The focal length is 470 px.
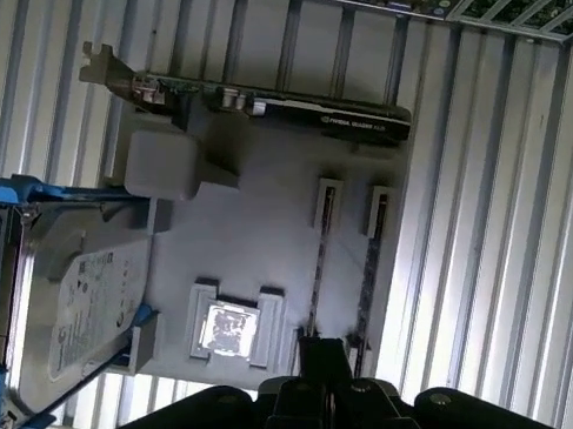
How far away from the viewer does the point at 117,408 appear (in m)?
0.346

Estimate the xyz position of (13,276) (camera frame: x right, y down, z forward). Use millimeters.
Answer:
(-110, 25, 187)

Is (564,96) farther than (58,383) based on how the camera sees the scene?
Yes

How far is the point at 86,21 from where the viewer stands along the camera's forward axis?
0.336 m

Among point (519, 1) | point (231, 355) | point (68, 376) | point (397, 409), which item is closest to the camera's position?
point (397, 409)

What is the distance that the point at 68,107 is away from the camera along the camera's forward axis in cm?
33.9

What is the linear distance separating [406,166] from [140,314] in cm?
21.4

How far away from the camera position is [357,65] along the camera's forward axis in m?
0.333

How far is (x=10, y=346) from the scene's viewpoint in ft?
0.620

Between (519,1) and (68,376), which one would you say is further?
(519,1)

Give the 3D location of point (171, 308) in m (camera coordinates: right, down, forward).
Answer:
(-0.082, 0.067, 0.334)

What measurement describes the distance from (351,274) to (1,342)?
21.6 centimetres

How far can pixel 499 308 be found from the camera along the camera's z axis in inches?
13.27

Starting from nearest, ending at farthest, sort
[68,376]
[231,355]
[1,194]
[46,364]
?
[1,194], [46,364], [68,376], [231,355]

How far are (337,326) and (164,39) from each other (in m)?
0.242

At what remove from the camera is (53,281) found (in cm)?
20.9

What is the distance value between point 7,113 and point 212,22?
0.165 metres

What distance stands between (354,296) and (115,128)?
0.211 metres

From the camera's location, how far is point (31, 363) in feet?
0.657

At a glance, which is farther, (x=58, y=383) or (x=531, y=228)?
(x=531, y=228)

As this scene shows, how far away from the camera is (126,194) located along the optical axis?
28.1 centimetres

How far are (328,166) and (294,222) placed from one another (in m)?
0.047

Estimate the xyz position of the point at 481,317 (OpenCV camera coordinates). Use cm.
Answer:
(14.3, 7.5, 33.8)
